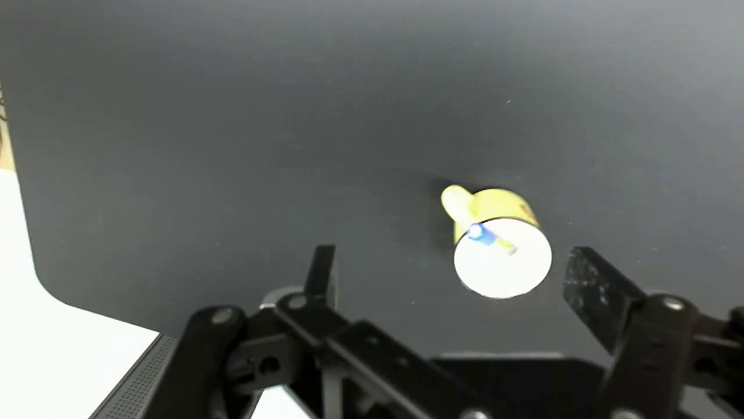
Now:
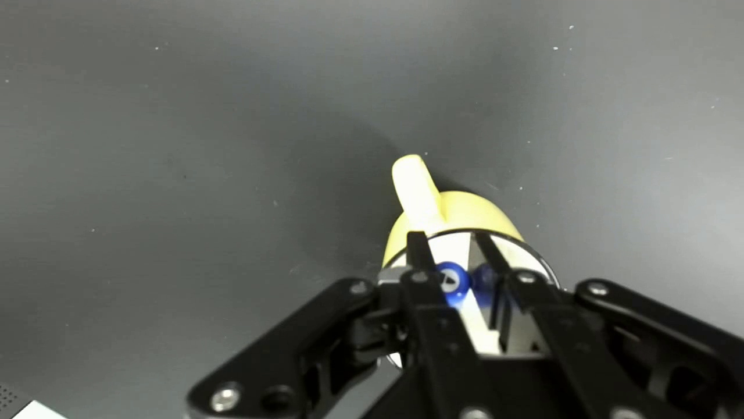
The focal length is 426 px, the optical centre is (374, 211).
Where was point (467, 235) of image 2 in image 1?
[489, 223]
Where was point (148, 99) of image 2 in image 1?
[305, 198]
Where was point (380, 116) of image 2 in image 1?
[427, 166]
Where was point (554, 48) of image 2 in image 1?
[508, 100]
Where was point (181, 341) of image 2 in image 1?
[359, 317]
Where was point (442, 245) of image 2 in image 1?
[476, 232]
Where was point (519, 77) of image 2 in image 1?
[495, 121]
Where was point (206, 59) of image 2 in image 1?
[327, 169]
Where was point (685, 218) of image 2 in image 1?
[625, 161]
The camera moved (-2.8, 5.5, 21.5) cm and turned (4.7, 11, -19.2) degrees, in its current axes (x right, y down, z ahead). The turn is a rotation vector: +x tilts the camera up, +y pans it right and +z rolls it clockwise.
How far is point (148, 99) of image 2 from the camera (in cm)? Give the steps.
Same point in image 1: (305, 198)
Lens distortion: small
Corrected for the turn = (305, 198) rotated by (-4.7, -11, 19.2) degrees = (222, 196)
Disparity in y = 196 - 99 = 97 px
Pixels from centre = 196 - 211 = -15 px
Depth = (focal length * move down - pixels from centre * move ahead) / disparity = (426 * 5.5 - (-15) * 21.5) / 97 = (2343 - (-322.5)) / 97 = 2665.5 / 97 = 27.5 cm
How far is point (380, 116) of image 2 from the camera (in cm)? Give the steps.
Same point in image 1: (427, 166)
Lens distortion: small
Corrected for the turn = (427, 166) rotated by (-4.7, -11, 19.2) degrees = (352, 207)
Disparity in y = 207 - 116 = 91 px
Pixels from centre = 207 - 211 = -4 px
Depth = (focal length * move down - pixels from centre * move ahead) / disparity = (426 * 5.5 - (-4) * 21.5) / 91 = (2343 - (-86)) / 91 = 2429 / 91 = 26.7 cm
